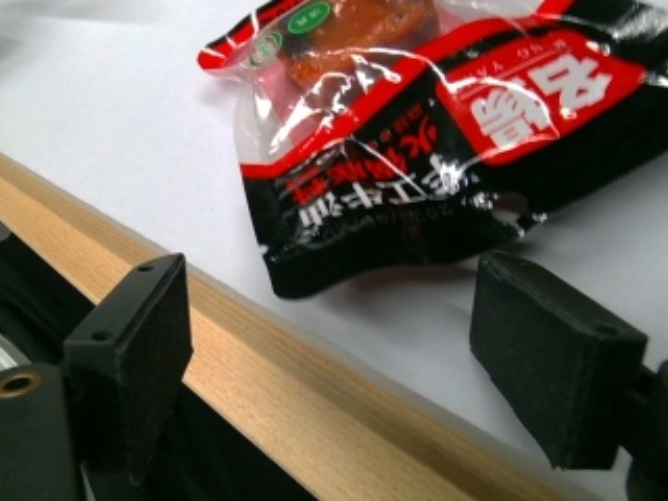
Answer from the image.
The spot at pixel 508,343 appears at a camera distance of 8.5 centimetres.
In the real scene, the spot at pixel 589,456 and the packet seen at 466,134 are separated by 7.3 centimetres, point to point.
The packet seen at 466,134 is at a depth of 11.3 centimetres.
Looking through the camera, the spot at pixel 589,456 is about 7.1 centimetres away.
